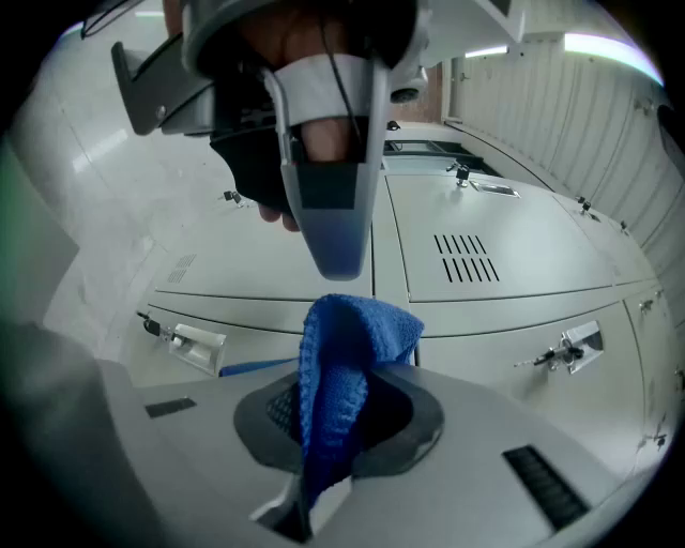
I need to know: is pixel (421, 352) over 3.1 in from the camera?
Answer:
yep
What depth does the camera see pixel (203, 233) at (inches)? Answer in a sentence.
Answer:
Pixel (203, 233) has a depth from the camera of 10.9 in.
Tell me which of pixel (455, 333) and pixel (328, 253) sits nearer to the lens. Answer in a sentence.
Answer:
Between pixel (455, 333) and pixel (328, 253), the one closer to the camera is pixel (328, 253).
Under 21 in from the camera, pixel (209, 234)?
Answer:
yep
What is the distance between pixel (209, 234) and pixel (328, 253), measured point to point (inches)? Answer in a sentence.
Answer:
The direct distance between pixel (209, 234) and pixel (328, 253) works out to 13.1 in.
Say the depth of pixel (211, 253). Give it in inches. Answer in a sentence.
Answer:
The scene depth at pixel (211, 253) is 9.1 in.
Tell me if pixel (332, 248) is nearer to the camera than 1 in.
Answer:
nope
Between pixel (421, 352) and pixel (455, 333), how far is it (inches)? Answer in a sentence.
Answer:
The segment joining pixel (455, 333) and pixel (421, 352) has a length of 1.4 in.
